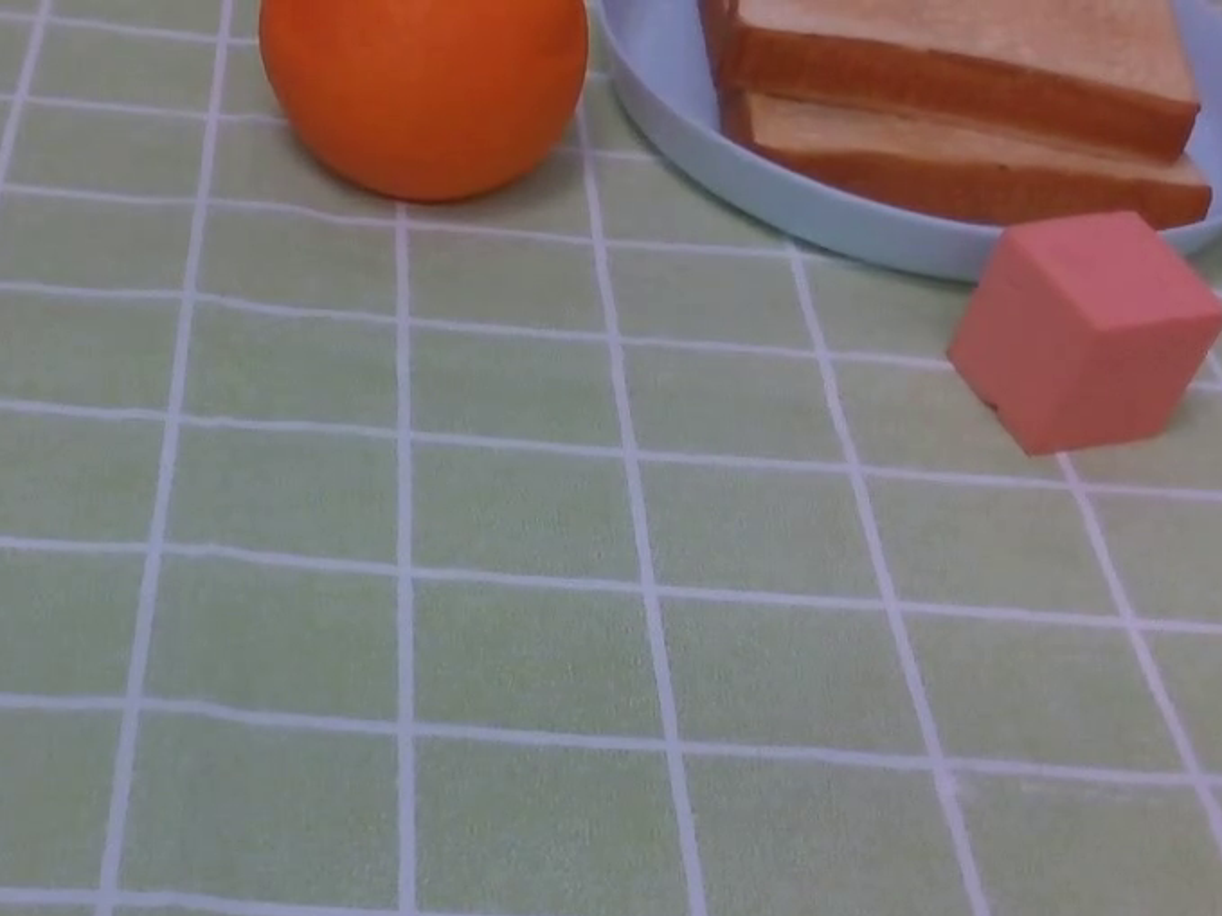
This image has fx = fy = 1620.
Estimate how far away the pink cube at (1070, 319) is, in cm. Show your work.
Actual size ≈ 5.4 cm
Opposite edges: (998, 245), (1169, 422)
Size in pixels = √((1169 - 998)² + (422 - 245)²) = 246 px
Depth = focal length · actual size / size in pixels = 1620 · 5.4 / 246 = 35.6 cm
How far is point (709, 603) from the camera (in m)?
0.306
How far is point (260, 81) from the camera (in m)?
0.419
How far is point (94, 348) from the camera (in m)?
0.339
